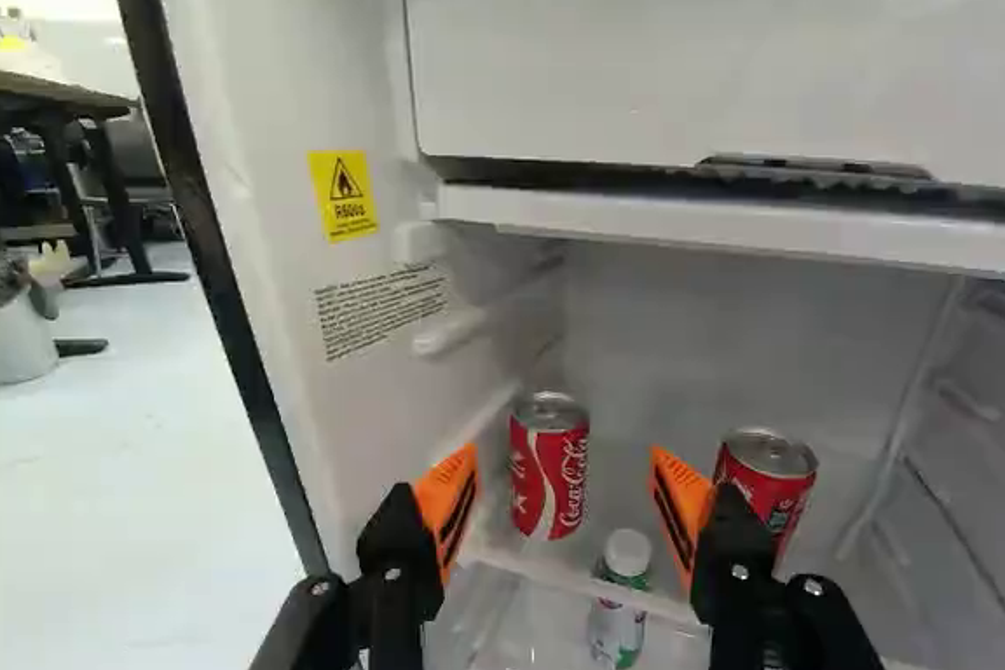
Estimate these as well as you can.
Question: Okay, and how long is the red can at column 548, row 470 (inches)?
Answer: 4.4 in

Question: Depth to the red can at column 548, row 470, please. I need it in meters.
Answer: 0.289 m

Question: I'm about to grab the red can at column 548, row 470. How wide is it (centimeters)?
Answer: 5.6 cm

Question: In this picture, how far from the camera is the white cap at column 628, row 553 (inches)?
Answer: 14.0 in

